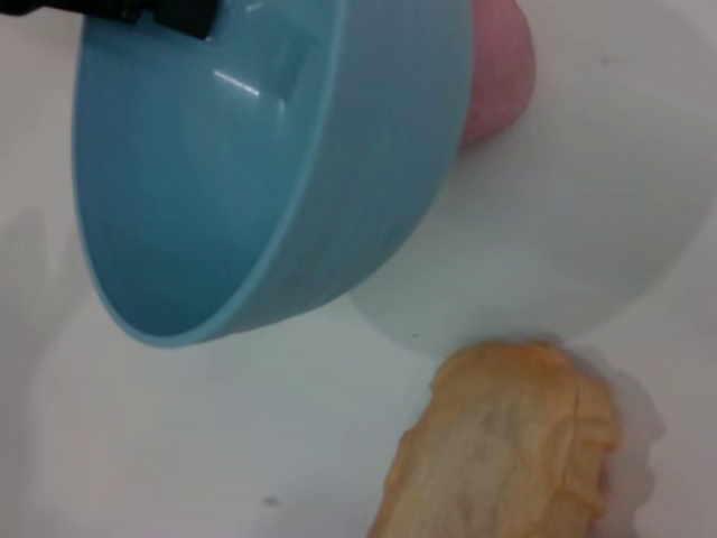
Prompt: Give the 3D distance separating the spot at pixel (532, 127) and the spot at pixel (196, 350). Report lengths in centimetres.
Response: 17.7 cm

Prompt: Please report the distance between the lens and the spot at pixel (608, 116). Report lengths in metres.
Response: 0.249 m

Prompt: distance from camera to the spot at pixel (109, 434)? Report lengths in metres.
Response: 0.322 m

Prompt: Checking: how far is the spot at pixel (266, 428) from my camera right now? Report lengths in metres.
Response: 0.276 m

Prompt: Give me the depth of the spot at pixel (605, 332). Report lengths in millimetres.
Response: 220 mm

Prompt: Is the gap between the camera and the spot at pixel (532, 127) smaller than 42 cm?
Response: yes

